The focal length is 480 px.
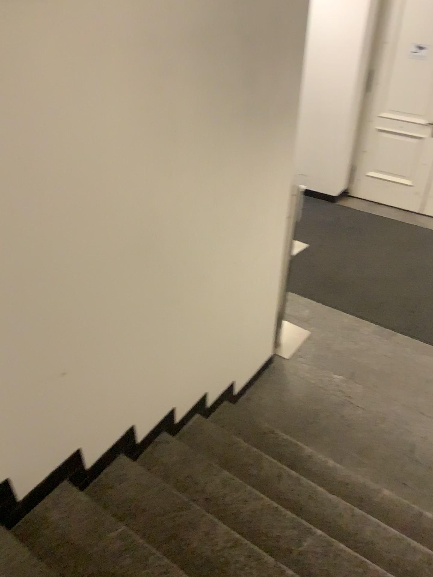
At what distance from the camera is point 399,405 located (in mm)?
3303

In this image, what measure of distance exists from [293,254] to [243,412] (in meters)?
2.25

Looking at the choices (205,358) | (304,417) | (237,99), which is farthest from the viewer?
(304,417)

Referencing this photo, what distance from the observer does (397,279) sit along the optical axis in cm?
454

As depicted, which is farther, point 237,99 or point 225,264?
point 225,264

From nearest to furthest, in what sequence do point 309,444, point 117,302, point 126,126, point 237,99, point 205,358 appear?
point 126,126 < point 117,302 < point 237,99 < point 205,358 < point 309,444

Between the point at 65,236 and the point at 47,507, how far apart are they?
1.09 metres

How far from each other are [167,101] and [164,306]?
0.88m

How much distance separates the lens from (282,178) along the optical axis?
8.40 ft

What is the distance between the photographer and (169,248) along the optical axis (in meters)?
2.02

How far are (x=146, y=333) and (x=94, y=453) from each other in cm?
57

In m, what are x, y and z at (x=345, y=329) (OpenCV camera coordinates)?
(1.07, 0.39, 3.96)

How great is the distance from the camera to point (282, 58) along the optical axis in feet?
7.17

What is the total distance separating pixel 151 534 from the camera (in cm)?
191

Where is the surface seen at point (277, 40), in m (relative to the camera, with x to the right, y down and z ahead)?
(0.28, -1.10, 2.17)

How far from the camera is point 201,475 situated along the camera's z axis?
2338 millimetres

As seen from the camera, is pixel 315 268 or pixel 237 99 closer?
pixel 237 99

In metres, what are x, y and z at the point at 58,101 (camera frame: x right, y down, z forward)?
(-0.44, -0.51, 1.33)

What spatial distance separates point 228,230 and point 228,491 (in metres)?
1.26

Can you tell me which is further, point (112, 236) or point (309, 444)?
point (309, 444)

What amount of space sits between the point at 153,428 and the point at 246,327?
93 centimetres

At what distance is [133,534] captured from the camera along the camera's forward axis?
6.00 feet

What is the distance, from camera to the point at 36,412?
5.60ft
